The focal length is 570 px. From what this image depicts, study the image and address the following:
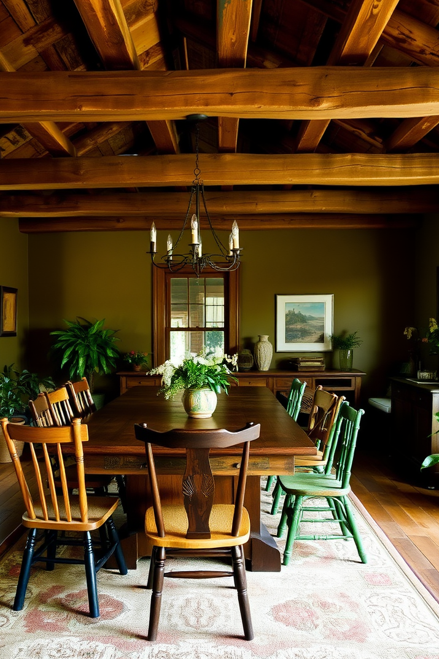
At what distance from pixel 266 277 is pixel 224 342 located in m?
0.97

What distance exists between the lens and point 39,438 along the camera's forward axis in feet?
8.11

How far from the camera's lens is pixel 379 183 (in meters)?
4.80

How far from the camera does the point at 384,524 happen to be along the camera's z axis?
3988mm

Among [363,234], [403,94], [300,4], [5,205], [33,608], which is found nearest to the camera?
[33,608]

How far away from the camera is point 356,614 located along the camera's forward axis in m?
2.71

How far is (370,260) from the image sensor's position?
7182 millimetres

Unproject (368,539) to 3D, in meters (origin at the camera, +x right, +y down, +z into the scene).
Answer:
(0.96, 1.36, 3.67)

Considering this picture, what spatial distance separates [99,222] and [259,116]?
154 inches

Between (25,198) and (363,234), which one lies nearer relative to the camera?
(25,198)

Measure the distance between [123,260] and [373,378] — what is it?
3.48 metres

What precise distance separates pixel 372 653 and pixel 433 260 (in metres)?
4.91

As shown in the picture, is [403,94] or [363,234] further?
[363,234]

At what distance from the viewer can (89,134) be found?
5.71 meters

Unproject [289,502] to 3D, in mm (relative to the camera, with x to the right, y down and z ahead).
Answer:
(412, 1025, 3337)

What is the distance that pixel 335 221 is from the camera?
6838 mm

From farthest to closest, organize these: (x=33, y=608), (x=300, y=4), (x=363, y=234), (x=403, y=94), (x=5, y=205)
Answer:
(x=363, y=234) → (x=5, y=205) → (x=300, y=4) → (x=403, y=94) → (x=33, y=608)

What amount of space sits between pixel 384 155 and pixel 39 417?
3.39 metres

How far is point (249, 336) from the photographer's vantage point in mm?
7224

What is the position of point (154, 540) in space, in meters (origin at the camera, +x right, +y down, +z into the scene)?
(-0.28, 0.92, 2.42)

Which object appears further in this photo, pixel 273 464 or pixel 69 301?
pixel 69 301

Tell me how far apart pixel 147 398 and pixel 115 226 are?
122 inches

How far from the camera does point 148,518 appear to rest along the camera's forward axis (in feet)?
8.48
